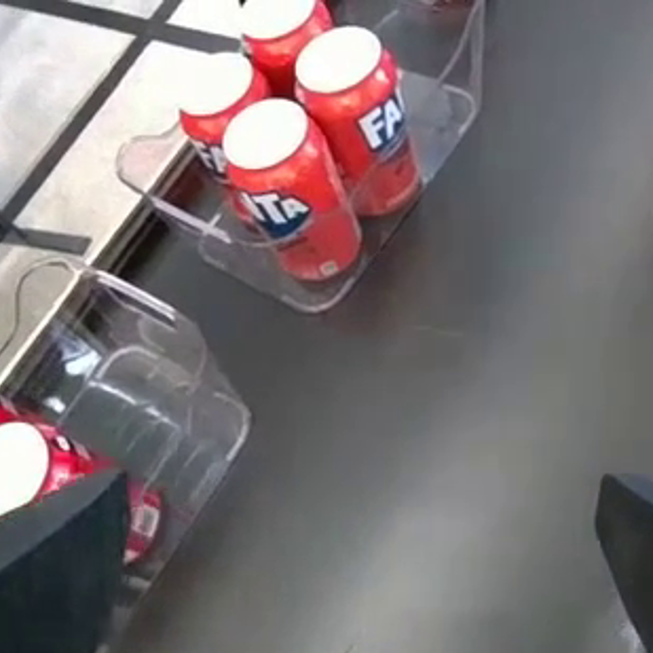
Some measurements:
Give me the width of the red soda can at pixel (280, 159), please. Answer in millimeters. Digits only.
62
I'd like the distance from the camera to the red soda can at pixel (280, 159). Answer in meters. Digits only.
0.411
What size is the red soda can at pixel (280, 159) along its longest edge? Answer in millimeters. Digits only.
130
